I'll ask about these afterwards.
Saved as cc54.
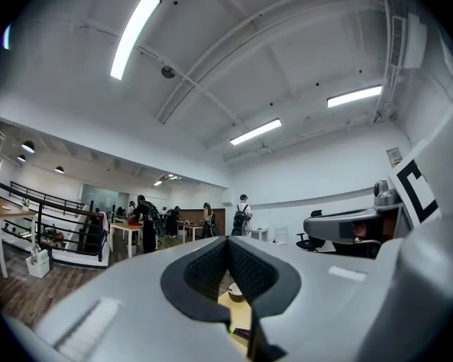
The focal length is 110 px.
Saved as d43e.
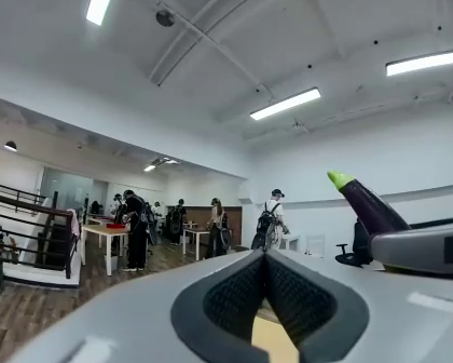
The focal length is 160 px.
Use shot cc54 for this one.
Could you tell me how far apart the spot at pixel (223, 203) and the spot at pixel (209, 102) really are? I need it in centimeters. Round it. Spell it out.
three hundred fifty-five centimetres
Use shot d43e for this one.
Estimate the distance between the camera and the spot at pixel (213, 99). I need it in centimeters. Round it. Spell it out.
three hundred fifty centimetres
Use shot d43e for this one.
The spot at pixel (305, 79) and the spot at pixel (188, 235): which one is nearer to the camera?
the spot at pixel (305, 79)
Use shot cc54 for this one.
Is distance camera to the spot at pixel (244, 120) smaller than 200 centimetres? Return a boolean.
false
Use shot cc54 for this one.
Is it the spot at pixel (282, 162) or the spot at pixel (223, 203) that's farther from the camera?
the spot at pixel (223, 203)
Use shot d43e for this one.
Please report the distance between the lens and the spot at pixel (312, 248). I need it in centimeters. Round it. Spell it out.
two hundred eighty-one centimetres
